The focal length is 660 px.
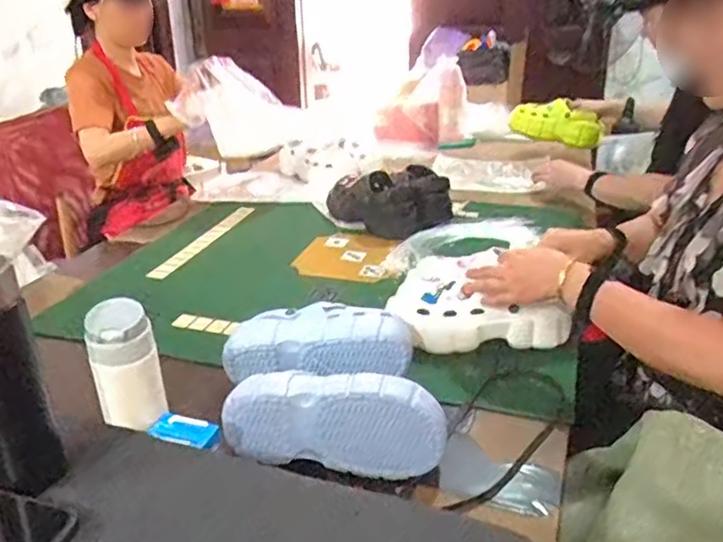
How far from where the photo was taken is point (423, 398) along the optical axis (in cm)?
74.4

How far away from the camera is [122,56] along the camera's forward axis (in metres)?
1.791

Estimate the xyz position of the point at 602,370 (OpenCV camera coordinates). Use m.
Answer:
(0.388, 0.160, 1.061)

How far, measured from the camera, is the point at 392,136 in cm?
233.7

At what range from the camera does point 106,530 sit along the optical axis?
1.761ft

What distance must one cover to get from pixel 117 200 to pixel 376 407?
1.301 m

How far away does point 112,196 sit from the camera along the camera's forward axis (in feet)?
5.837

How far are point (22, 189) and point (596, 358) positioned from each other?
5.101ft

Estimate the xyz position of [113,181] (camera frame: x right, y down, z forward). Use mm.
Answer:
(-664, -239, 1765)

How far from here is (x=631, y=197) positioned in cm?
157.8

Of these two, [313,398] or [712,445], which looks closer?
[712,445]

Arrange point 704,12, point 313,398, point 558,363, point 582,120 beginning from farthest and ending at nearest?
point 582,120, point 558,363, point 704,12, point 313,398

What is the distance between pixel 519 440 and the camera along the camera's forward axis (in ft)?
2.699

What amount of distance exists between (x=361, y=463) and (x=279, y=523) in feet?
0.716

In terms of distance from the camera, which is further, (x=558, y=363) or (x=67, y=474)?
(x=558, y=363)

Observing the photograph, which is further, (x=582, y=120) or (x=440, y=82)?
(x=440, y=82)

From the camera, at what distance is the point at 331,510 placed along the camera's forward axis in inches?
20.83

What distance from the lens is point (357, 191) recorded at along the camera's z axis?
1466 millimetres

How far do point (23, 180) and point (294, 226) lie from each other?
2.808ft

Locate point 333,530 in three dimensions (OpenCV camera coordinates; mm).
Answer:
(-22, 200, 507)

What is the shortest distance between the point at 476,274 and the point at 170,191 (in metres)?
1.152

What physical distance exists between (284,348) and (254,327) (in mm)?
61

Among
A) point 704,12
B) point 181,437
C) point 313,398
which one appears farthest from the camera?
point 704,12
